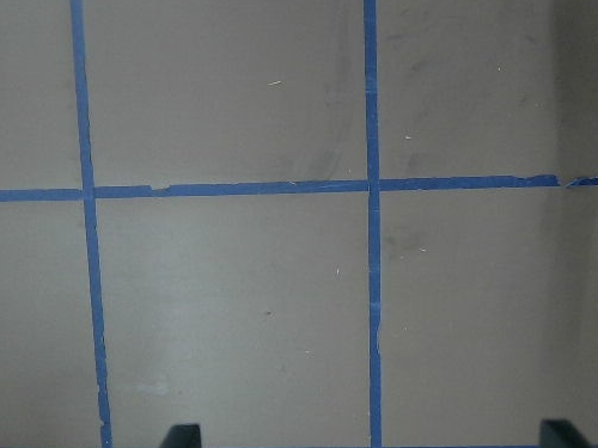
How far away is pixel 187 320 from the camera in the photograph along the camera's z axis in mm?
490

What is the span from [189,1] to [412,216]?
254 millimetres

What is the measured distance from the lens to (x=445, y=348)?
0.473 meters

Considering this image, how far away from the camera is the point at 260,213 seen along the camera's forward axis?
18.68 inches

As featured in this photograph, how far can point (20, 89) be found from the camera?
48.0cm

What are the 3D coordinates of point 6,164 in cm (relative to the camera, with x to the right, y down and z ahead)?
(-25.0, -5.1, 48.8)

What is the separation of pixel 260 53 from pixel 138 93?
10.8 cm

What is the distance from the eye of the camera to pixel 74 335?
0.500m

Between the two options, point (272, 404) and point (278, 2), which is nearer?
point (278, 2)

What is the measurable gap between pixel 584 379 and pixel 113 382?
0.414 m

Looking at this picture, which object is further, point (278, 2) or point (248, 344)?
point (248, 344)

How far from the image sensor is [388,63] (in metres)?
0.452

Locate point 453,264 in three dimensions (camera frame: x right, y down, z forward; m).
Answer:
(0.131, 0.035, 0.465)

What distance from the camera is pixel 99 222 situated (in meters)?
0.487

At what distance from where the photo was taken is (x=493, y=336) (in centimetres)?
46.8

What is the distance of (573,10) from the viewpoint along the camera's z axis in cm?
43.6

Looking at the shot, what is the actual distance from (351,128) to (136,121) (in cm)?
18.0

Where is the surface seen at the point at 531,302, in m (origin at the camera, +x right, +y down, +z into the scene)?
(0.198, 0.067, 0.463)

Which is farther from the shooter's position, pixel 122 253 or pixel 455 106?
pixel 122 253

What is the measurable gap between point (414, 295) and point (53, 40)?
37.1 centimetres
